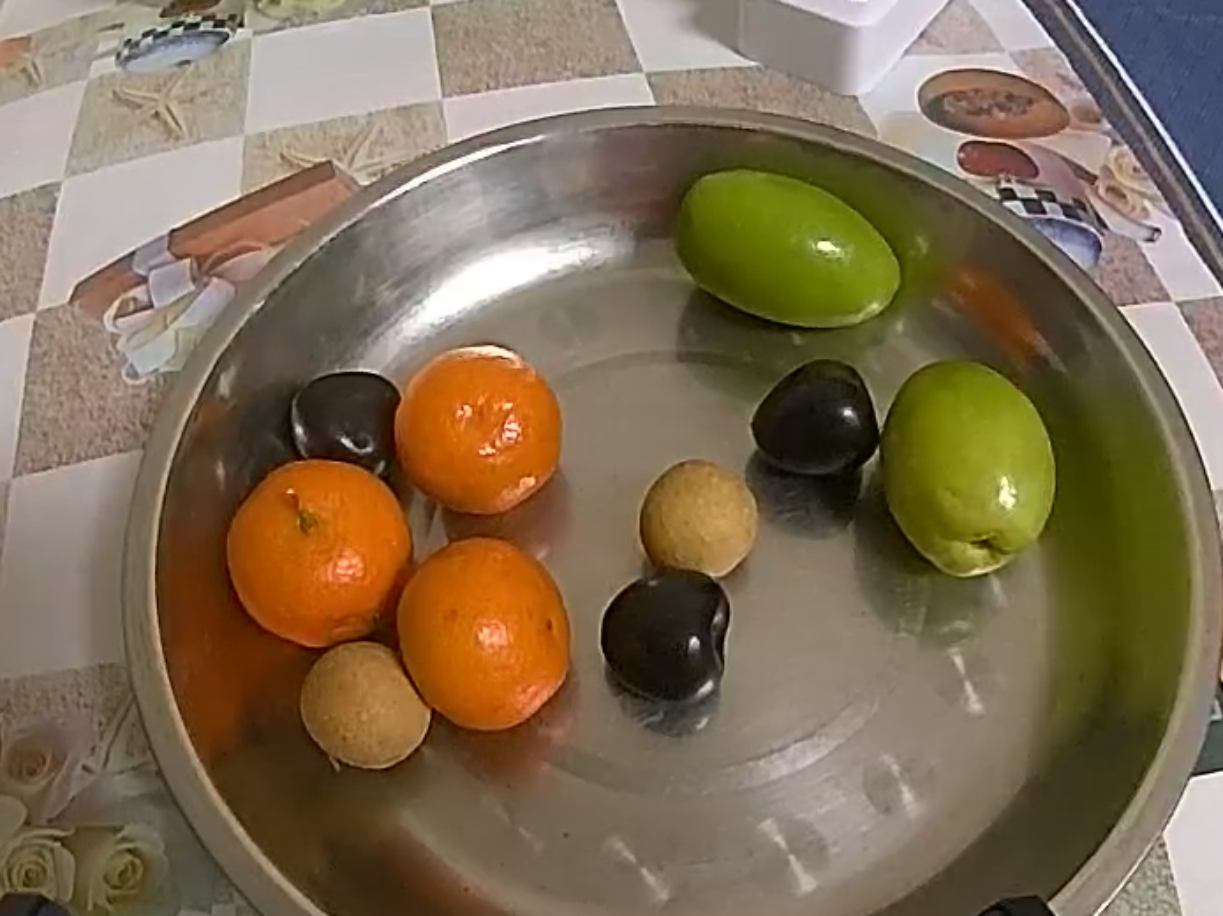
Which would be more likely to stick out past the edges of a small coaster if placed on it, the steel bowl at <730, 888> or the dark fruit at <661, 635>?
the steel bowl
If the steel bowl at <730, 888> and the dark fruit at <661, 635> were each packed in a box cut exactly to size, which box would the dark fruit at <661, 635> go into, the smaller box or the bigger box?
the smaller box
